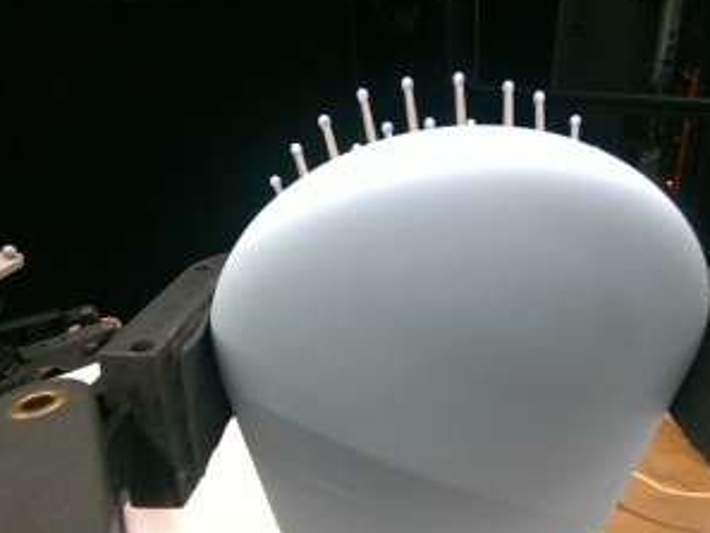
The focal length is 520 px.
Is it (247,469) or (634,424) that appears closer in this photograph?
(634,424)

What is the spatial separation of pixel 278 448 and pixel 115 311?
3.893 feet

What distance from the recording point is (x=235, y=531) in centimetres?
29.4

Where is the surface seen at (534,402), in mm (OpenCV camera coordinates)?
(25, 19, 70)

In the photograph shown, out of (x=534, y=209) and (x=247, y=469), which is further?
(x=247, y=469)

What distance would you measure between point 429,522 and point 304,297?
42 millimetres

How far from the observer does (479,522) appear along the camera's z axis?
0.080m

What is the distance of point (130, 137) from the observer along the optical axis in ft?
3.491

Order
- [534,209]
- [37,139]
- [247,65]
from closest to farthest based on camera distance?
[534,209], [37,139], [247,65]

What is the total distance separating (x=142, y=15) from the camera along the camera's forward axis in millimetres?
1006

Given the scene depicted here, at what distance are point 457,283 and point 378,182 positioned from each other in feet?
0.052

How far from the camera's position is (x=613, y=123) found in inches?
53.23

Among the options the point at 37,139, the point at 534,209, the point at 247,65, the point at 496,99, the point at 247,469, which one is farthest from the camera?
the point at 496,99

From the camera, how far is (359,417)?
73 millimetres

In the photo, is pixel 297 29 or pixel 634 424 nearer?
pixel 634 424

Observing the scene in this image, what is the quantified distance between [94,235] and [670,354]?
115.4 centimetres

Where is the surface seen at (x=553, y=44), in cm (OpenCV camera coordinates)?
(49.0, -54.9, 123.9)

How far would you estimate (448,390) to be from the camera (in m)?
0.070

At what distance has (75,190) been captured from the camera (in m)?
1.030

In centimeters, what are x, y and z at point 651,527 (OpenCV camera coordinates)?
(12.1, 10.7, 20.0)

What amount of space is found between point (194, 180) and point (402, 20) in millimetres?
692

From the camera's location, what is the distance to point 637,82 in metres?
1.745
